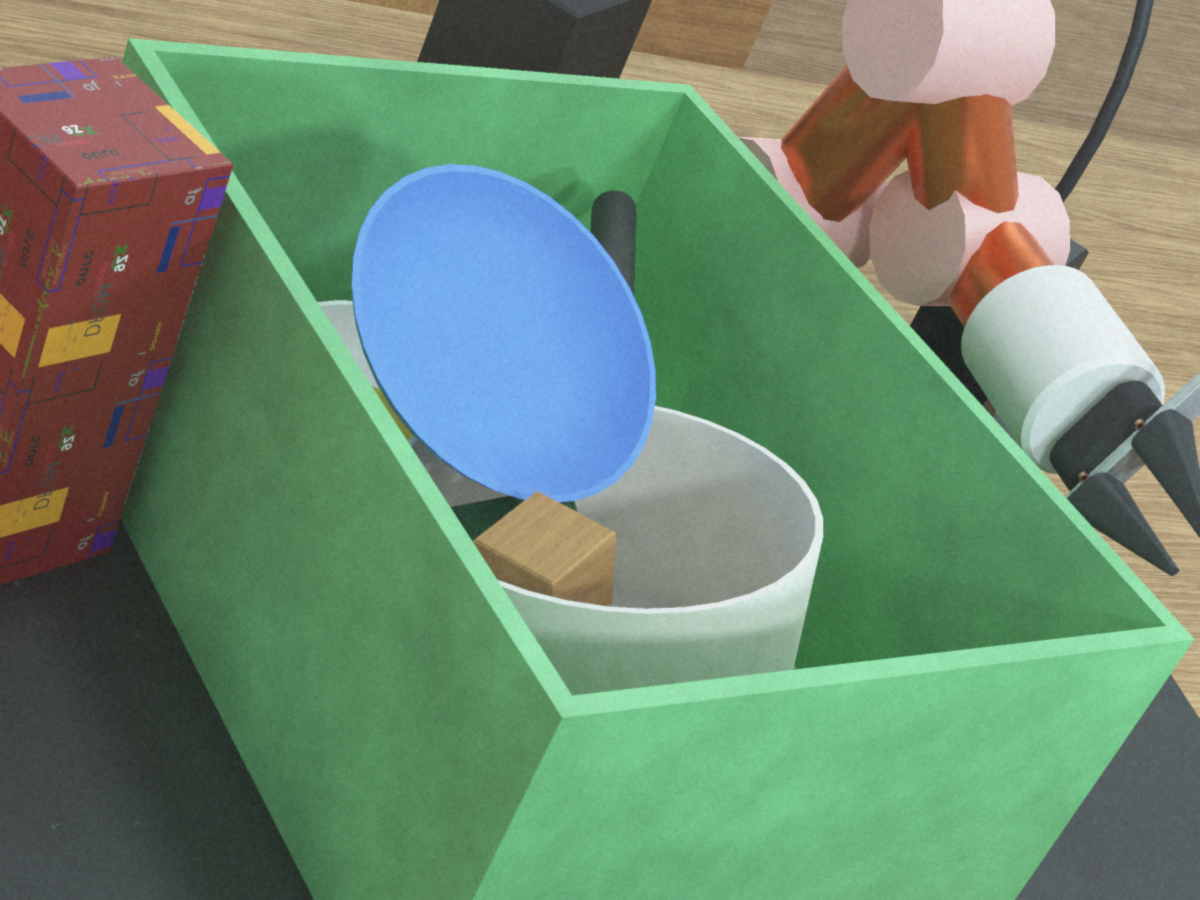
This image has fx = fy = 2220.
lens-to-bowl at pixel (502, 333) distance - 92.7 cm
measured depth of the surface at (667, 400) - 111.9 cm
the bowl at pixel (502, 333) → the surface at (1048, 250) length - 31.7 cm
